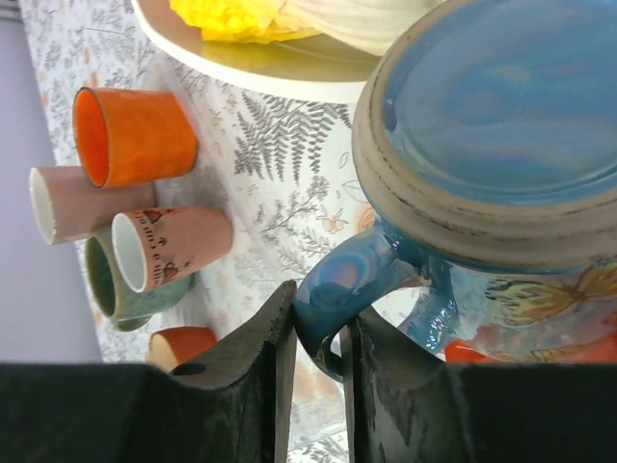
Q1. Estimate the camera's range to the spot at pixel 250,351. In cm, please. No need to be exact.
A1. about 8 centimeters

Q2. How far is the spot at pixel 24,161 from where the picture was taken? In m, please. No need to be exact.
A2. about 0.81 meters

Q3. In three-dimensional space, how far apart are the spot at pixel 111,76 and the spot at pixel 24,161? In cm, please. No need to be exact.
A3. about 41 centimeters

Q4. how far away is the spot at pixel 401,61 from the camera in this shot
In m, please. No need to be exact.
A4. about 0.11 meters

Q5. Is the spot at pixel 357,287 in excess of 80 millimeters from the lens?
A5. yes

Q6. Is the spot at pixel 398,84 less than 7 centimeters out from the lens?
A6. no

